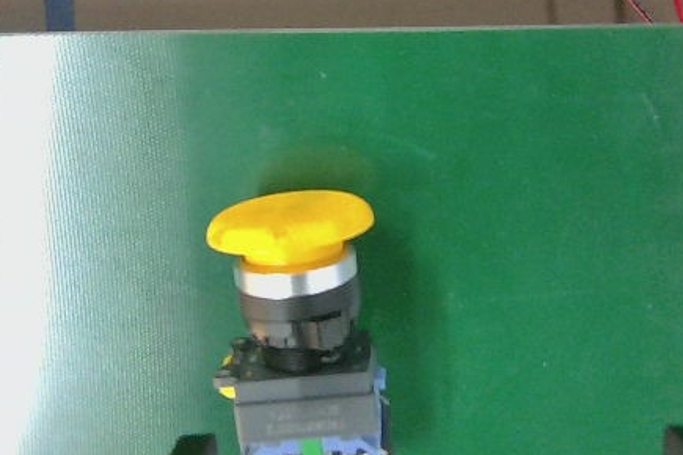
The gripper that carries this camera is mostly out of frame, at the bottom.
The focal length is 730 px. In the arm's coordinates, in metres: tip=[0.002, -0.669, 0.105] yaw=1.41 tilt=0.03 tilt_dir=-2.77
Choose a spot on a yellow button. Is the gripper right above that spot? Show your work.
Yellow button: at (286, 232)
Going straight down, the gripper lands at: (428, 387)
Offset right in the image ~ -0.033 m
Offset up in the image ~ 0.046 m
Image right, in the arm's axes = (cos(yaw), sin(yaw)) = (cos(1.41), sin(1.41)) = (0.160, 0.987)
Image up, in the arm's axes = (-sin(yaw), cos(yaw)) = (-0.987, 0.160)
Move = offset right * image right + offset up * image up = -0.033 * (0.160, 0.987) + 0.046 * (-0.987, 0.160) = (-0.051, -0.025) m
Target = tip + move = (0.002, -0.669) + (-0.051, -0.025) = (-0.049, -0.694) m
Length of the move = sqrt((-0.051)**2 + (-0.025)**2) = 0.057 m
Lined up (within 0.02 m)? 0.057 >= 0.02, so no
